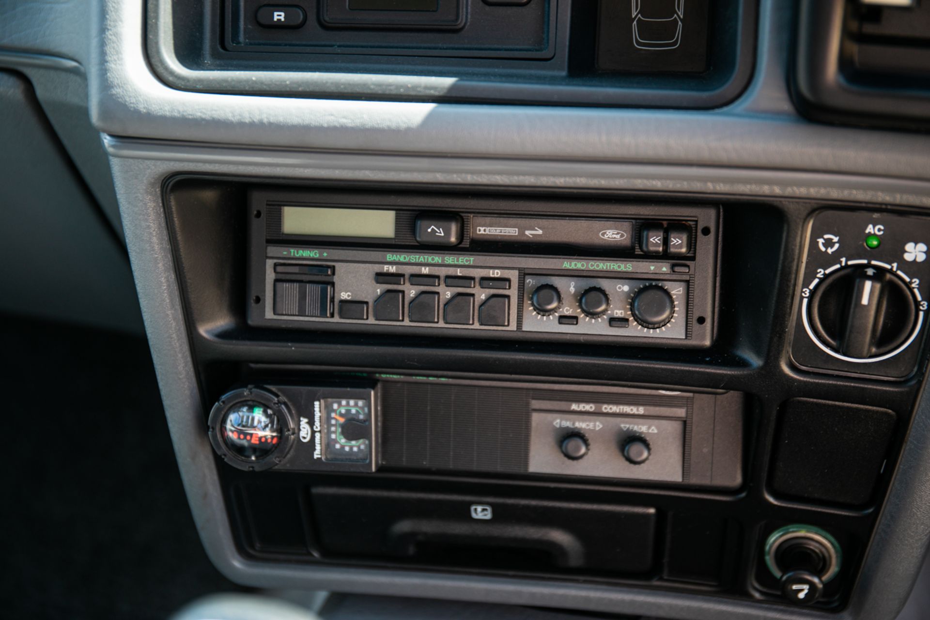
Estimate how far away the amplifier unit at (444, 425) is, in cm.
58.3
